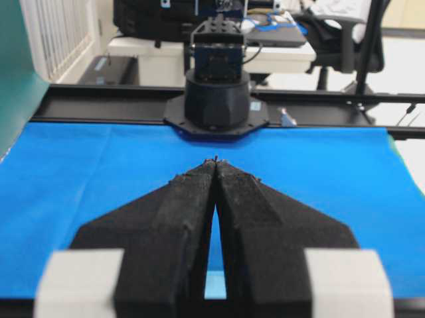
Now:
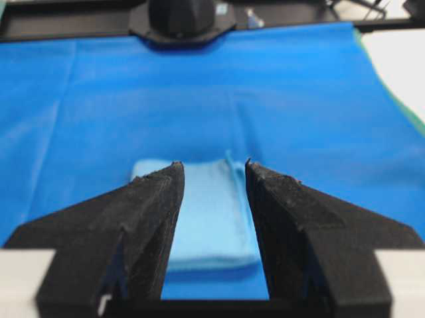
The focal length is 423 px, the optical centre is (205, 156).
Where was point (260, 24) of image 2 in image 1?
[293, 123]
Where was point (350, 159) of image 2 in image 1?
[388, 268]
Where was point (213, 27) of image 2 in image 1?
[246, 122]
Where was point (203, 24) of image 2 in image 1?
[236, 119]
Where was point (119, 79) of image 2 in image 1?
[149, 165]
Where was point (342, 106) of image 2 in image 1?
[377, 210]
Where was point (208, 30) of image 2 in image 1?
[241, 125]
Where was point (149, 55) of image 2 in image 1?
[180, 144]
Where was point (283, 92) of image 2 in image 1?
[315, 190]
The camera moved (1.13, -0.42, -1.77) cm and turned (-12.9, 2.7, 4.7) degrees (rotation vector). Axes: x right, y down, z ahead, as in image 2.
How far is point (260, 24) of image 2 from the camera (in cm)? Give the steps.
Match in image 1: (293, 123)
Lens distortion: small
Without the rotation = (293, 123) rotated by (12.9, -2.7, -4.7) degrees = (269, 18)
Disparity in x = 269 - 260 = 9 px, too small to triangulate
Estimated depth ≈ 76.4 cm
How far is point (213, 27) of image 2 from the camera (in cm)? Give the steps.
Match in image 1: (246, 122)
Lens distortion: small
Without the rotation = (246, 122) rotated by (12.9, -2.7, -4.7) degrees = (220, 20)
Disparity in x = 220 - 213 = 7 px, too small to triangulate
Estimated depth ≈ 73.1 cm
